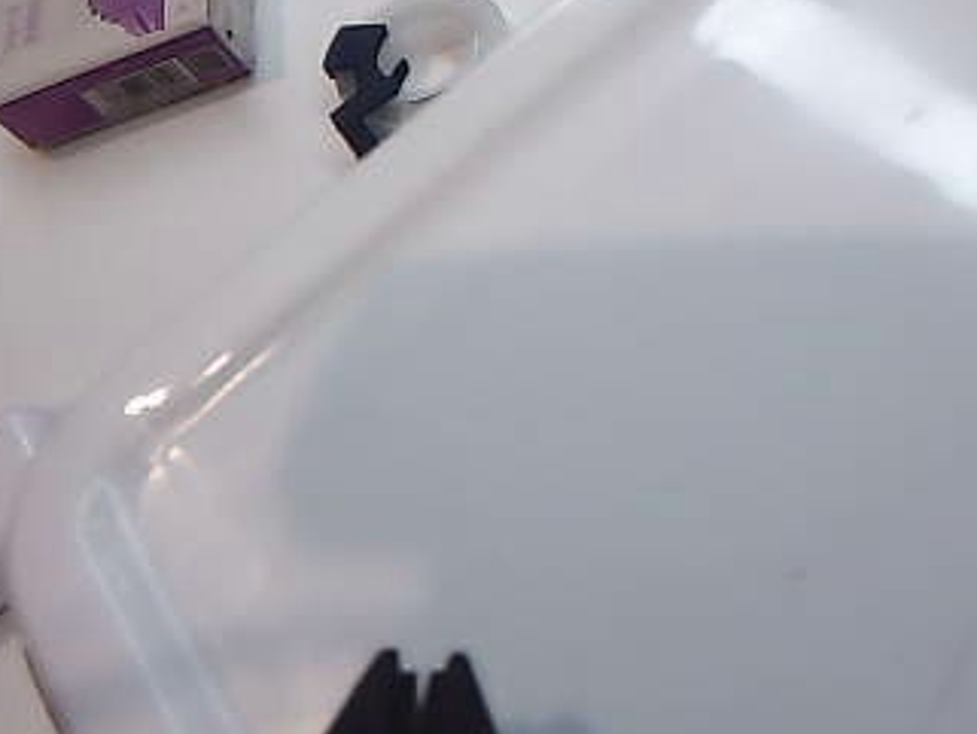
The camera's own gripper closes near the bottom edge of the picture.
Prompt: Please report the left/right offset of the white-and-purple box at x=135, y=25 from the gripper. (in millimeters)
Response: Left: 117 millimeters

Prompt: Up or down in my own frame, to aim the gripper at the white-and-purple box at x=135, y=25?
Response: Down

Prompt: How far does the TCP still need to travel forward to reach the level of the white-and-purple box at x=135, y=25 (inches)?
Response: Roughly 11.5 inches

